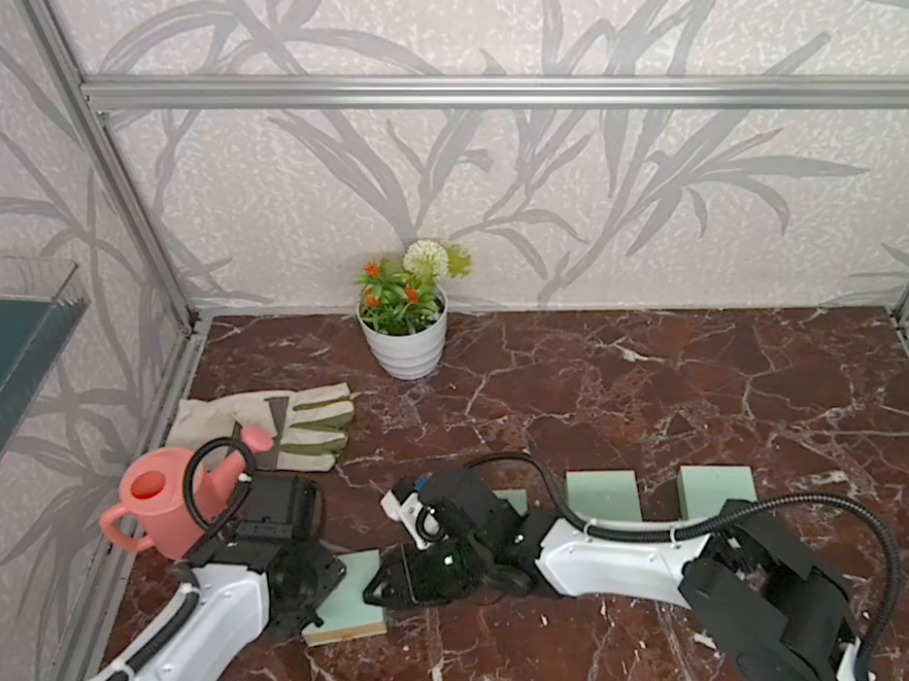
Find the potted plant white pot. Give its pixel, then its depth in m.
(403, 304), 1.024 m
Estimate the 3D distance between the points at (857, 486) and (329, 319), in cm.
83.0
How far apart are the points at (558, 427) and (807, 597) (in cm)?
56.2
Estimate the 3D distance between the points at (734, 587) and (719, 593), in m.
0.01
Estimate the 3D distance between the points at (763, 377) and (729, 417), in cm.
10.4
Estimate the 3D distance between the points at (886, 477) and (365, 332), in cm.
75.2
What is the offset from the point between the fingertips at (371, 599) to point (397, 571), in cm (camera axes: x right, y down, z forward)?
4.1, -5.0, -7.2
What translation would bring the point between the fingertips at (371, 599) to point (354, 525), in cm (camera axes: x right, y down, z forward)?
-4.5, -6.2, 11.6
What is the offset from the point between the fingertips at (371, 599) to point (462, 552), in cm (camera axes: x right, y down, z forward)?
11.1, -7.4, -8.8
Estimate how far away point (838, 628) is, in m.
0.57
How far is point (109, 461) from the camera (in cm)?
105.6
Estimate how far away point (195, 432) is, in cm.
108.5
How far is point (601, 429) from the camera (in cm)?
109.3
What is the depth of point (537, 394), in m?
1.14
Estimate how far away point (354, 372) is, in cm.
115.8
